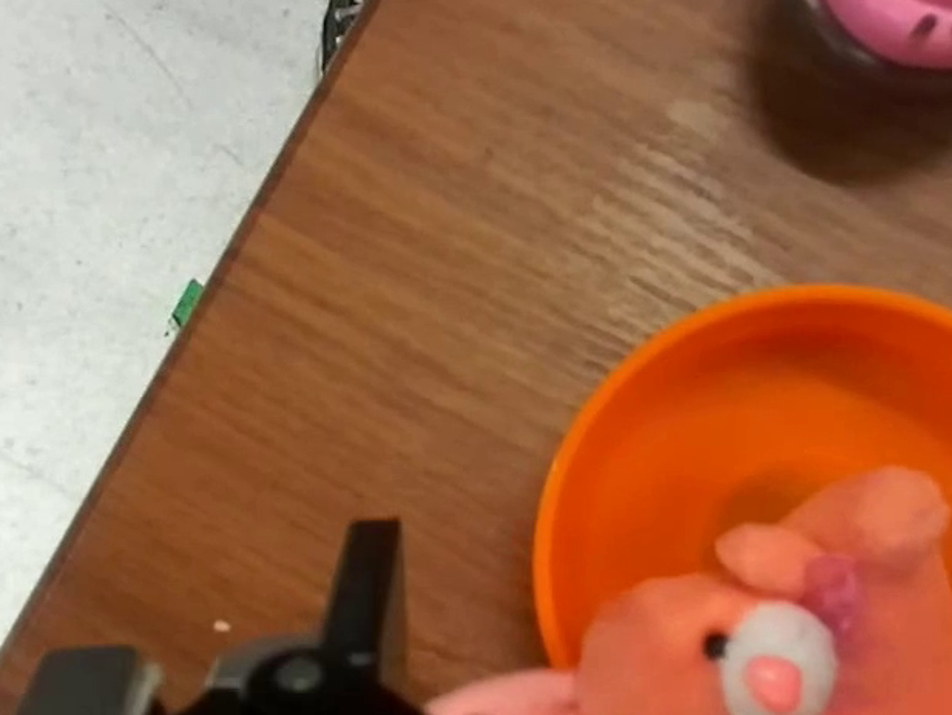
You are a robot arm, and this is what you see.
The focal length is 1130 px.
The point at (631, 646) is 4 cm above the work surface.
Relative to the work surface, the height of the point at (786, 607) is 4 cm.
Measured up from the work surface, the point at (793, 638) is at 5 cm.
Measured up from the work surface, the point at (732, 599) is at 4 cm.
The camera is 21 cm above the work surface.
